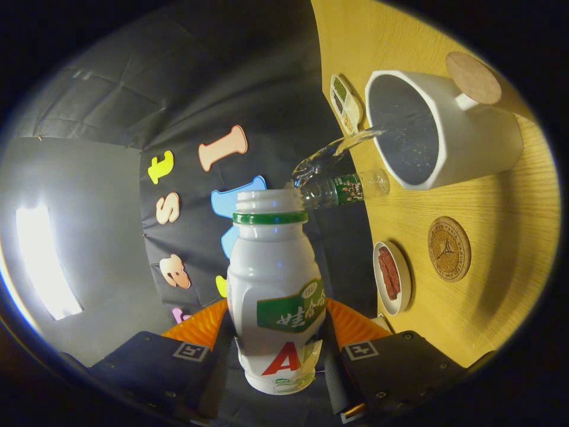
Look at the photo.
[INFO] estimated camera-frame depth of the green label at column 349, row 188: 35 cm
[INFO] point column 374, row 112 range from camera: 13 cm
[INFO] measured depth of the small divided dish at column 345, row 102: 41 cm
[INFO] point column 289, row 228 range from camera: 9 cm
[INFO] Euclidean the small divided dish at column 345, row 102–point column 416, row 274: 47 cm
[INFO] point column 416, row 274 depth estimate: 26 cm
